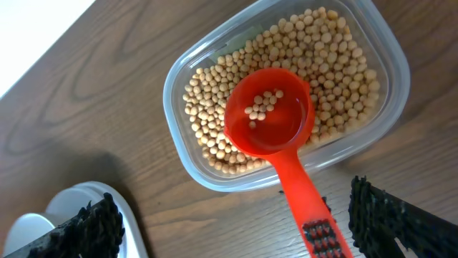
The distance from the fingertips to the red scoop is 88 millimeters.
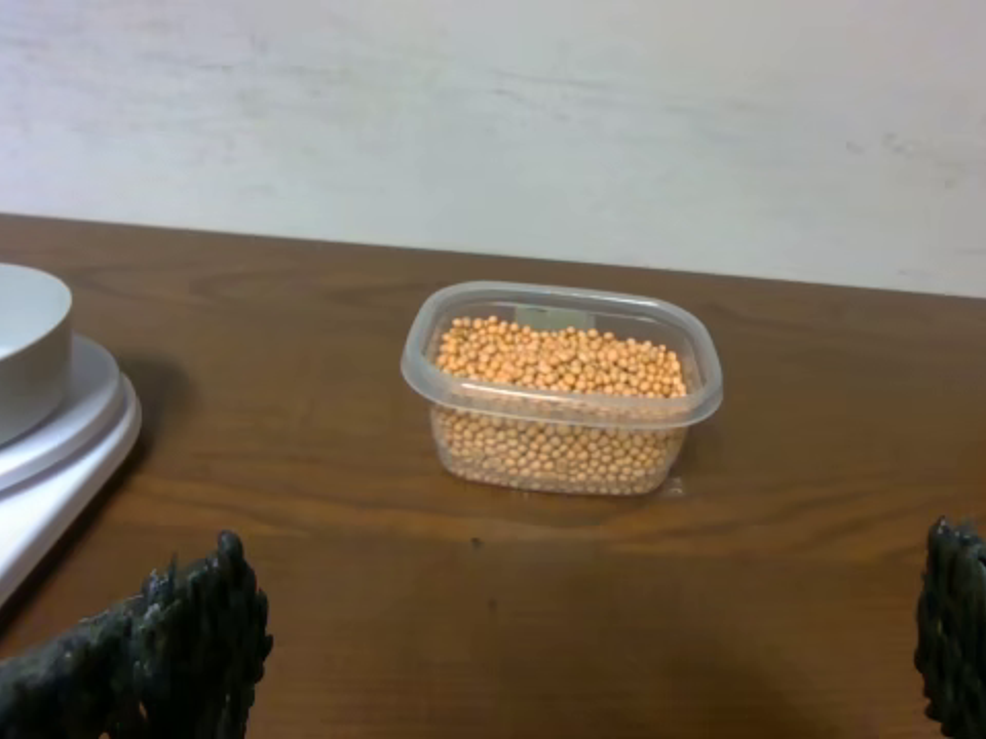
The distance from the fingertips to the scale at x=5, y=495 is 304 millimeters.
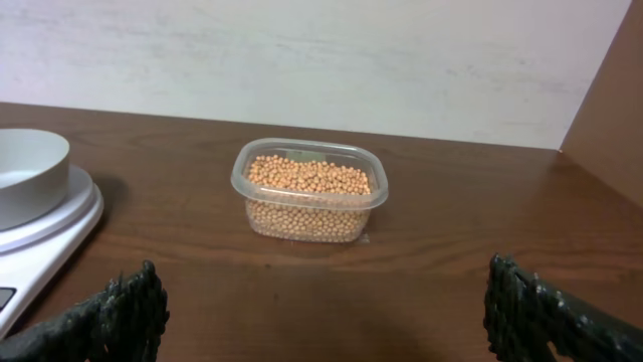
The distance from the fingertips to the bowl at x=34, y=150 is 363 millimeters.
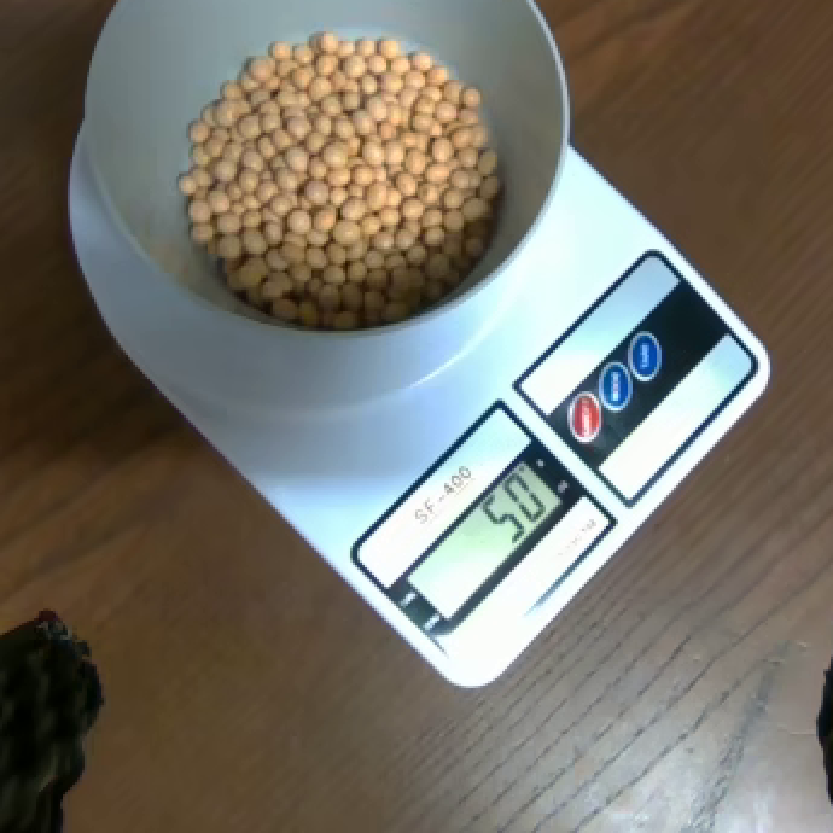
The distance from the fingertips to the scale at x=467, y=443 is 154 millimeters.
